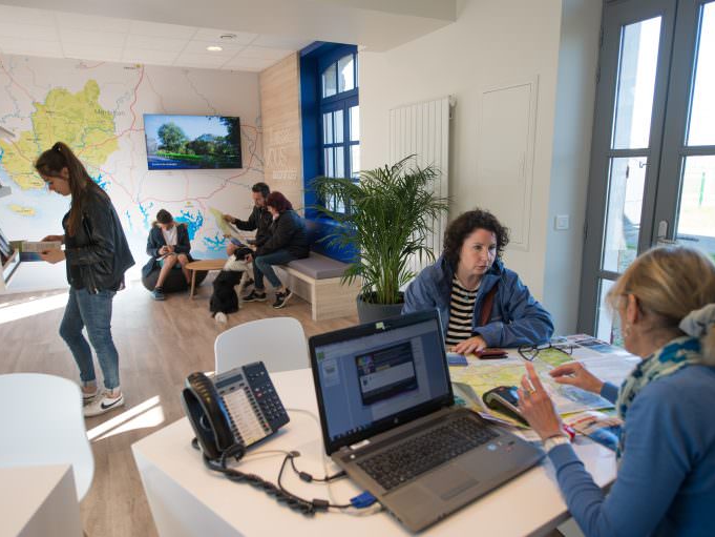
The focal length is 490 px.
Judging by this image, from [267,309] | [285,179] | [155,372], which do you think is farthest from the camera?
[285,179]

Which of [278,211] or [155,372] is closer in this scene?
[155,372]

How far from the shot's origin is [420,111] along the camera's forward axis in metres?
4.09

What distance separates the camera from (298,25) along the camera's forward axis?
144 inches

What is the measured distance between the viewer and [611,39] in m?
3.04

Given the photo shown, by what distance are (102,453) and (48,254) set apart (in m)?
1.14

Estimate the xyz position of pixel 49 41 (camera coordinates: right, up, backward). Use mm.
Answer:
(-3385, 2494, -5293)

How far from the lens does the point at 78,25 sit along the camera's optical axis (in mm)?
4731

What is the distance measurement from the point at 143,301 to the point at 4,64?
10.9 ft

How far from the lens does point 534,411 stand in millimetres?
1290

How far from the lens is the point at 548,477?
1.20m

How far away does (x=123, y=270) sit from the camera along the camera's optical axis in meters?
2.89

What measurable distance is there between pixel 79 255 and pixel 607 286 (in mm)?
3274

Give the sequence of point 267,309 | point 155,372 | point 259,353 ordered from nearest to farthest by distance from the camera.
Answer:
point 259,353 < point 155,372 < point 267,309

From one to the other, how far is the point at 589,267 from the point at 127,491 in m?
3.07

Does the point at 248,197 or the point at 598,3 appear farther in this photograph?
the point at 248,197

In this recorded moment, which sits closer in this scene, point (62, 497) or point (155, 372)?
point (62, 497)

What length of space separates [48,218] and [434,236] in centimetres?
514

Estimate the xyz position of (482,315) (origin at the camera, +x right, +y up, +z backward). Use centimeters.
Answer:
(55, -21, -217)

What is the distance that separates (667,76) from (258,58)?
502cm

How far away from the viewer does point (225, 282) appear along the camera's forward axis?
5.16 meters

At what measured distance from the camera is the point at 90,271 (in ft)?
9.07

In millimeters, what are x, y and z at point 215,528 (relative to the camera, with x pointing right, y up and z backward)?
(-323, -590, -1102)
